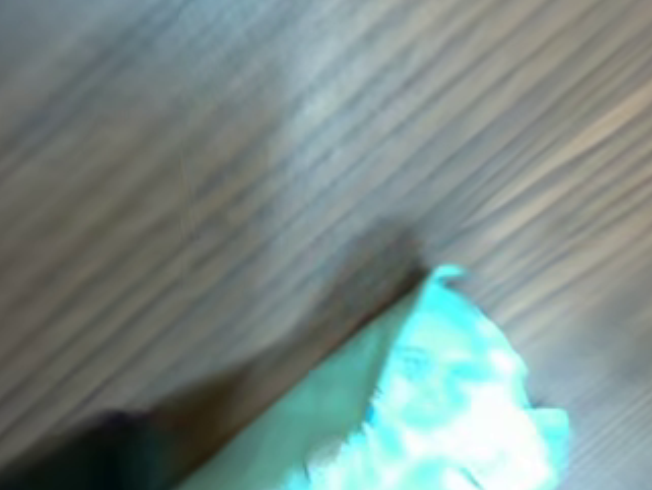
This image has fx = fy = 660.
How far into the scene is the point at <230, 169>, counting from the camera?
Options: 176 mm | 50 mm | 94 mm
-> 176 mm
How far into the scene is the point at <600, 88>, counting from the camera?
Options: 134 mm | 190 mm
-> 190 mm
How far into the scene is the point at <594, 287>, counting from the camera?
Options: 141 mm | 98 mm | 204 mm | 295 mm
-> 204 mm
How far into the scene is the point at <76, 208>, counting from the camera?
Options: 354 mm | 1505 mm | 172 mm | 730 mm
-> 172 mm
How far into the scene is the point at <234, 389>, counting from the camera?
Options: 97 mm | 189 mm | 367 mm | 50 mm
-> 189 mm
